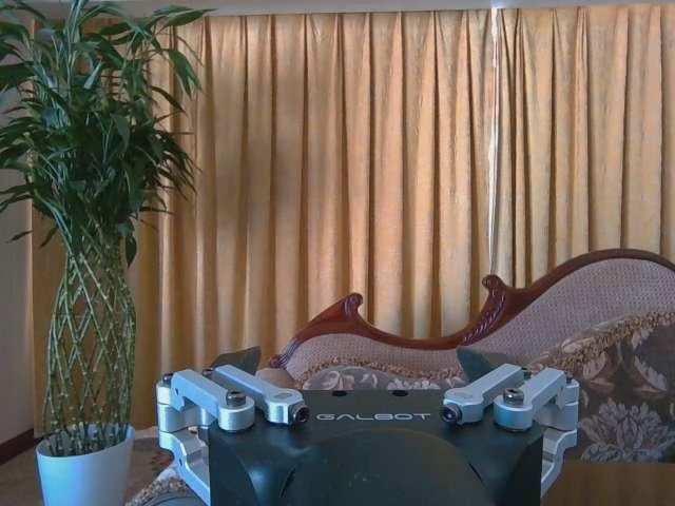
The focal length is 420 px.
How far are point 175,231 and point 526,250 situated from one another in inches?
74.45

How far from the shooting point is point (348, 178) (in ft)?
7.28

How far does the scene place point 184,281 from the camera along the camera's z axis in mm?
2262

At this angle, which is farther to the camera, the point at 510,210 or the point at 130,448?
the point at 510,210

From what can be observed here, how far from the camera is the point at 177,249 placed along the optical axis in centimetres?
225.9

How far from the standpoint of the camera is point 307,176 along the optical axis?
223.4 centimetres

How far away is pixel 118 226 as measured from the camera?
1.59 meters

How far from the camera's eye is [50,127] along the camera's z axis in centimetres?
146.2

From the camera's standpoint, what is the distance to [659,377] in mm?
1328

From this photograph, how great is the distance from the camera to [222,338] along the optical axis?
7.428ft

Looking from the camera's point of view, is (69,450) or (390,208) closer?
(69,450)

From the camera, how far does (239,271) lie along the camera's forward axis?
89.14 inches

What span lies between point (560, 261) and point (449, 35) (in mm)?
1338

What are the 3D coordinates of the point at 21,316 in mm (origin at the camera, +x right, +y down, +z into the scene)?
(-1707, 313, 2220)

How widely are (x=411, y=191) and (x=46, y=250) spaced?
2004 mm

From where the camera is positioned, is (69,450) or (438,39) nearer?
(69,450)

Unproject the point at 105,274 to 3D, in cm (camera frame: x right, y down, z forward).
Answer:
(-89.9, 6.1, 159.7)

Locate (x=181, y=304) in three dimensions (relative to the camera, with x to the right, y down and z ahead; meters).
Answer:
(-0.853, 0.248, 2.259)

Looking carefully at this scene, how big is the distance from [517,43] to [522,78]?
0.19m

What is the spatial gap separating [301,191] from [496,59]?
1240mm

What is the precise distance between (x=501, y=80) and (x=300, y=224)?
1304 mm
